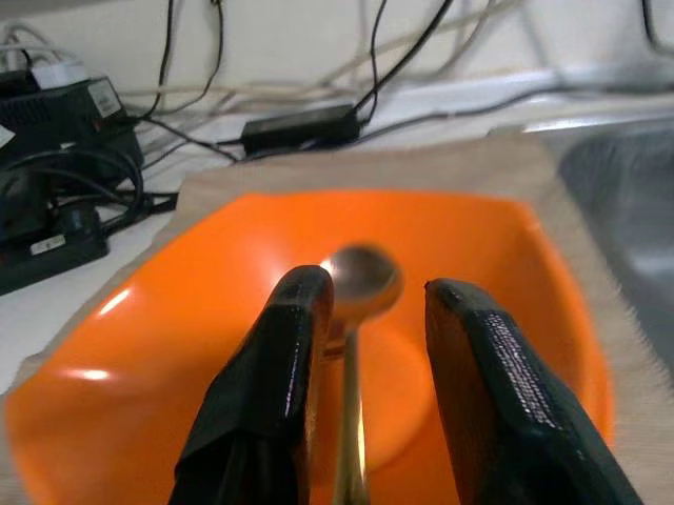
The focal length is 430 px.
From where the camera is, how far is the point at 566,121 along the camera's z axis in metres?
0.438

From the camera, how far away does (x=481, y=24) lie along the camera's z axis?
0.462m

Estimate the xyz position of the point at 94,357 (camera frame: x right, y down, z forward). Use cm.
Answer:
(-9.8, 4.1, 16.7)

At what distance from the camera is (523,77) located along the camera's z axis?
489 millimetres

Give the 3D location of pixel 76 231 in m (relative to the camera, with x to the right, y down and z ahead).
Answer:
(-0.225, -0.018, 0.358)

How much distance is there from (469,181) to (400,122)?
0.568ft

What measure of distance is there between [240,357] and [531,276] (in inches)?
5.19

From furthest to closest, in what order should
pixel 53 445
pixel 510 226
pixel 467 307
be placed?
pixel 510 226 > pixel 53 445 > pixel 467 307

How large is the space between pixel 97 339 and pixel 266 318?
13.1cm

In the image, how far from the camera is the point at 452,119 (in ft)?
1.599

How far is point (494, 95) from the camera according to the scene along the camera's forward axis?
49.1 centimetres

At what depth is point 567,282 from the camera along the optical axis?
15.0cm

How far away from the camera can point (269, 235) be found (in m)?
0.235

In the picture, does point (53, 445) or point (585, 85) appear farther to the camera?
point (585, 85)

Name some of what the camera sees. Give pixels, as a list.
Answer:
- metal spoon (361, 277)

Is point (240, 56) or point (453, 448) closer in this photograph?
point (453, 448)

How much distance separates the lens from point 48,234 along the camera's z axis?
0.354 m
